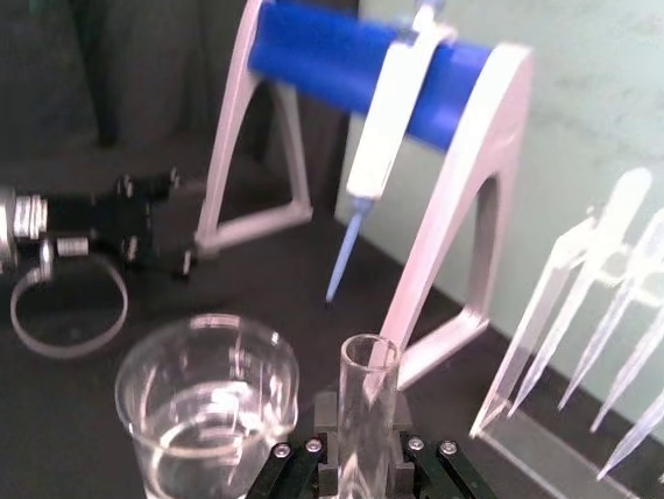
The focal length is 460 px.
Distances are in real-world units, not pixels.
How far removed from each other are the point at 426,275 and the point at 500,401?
0.405 ft

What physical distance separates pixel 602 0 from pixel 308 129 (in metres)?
0.555

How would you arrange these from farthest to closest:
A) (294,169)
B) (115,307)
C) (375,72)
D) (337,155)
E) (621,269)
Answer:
(337,155)
(294,169)
(115,307)
(375,72)
(621,269)

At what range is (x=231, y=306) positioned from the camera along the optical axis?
483 mm

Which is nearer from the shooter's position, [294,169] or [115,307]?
[115,307]

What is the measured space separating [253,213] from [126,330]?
0.876 ft

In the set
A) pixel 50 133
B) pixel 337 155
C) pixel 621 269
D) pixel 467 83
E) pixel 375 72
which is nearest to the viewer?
pixel 621 269

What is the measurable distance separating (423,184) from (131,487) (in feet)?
2.433

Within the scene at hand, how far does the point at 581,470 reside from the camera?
337mm

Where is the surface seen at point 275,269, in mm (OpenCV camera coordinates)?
(-67, 24, 543)

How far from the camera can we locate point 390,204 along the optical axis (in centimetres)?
100.3

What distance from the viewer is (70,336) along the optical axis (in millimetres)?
417

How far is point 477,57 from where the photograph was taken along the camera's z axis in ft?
0.996

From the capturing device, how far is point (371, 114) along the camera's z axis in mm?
325

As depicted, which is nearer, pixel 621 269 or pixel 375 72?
pixel 621 269

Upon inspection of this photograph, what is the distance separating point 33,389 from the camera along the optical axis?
0.365 meters

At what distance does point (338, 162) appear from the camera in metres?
1.073

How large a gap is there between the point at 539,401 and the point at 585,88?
18.12 inches

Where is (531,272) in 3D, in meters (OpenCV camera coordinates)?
(0.342, 0.039, 0.788)

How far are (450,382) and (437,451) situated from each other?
30.5cm

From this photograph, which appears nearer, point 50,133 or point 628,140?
point 628,140

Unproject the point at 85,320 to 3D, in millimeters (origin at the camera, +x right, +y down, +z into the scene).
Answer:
(-237, 68, 435)

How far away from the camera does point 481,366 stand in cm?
44.6
